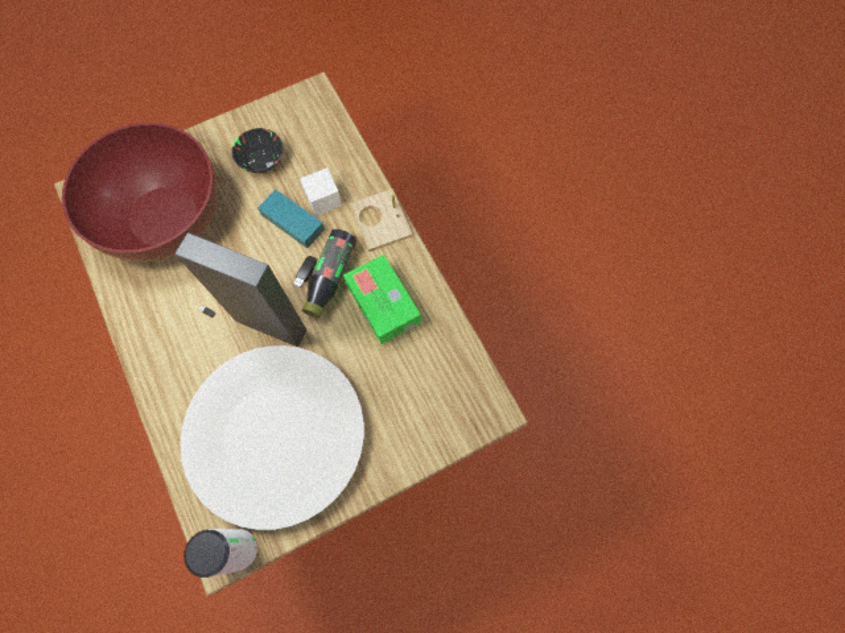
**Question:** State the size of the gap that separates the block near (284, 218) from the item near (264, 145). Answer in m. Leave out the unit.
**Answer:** 0.035

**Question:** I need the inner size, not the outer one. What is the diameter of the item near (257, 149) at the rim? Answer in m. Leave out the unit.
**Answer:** 0.080

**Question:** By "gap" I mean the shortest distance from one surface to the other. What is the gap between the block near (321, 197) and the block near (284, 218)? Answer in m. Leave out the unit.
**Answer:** 0.009

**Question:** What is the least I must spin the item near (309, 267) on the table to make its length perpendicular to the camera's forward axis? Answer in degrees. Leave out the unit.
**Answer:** 65

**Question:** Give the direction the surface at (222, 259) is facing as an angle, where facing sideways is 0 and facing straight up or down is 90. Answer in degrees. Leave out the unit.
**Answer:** 90

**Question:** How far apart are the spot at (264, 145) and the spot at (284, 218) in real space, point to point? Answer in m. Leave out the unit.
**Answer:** 0.156

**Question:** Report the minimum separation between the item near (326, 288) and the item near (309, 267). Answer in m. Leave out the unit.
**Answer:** 0.011

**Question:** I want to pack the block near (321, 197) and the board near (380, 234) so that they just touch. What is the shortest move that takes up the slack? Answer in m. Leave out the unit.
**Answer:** 0.014

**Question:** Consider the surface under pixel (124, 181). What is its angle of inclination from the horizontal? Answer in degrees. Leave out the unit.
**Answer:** 45

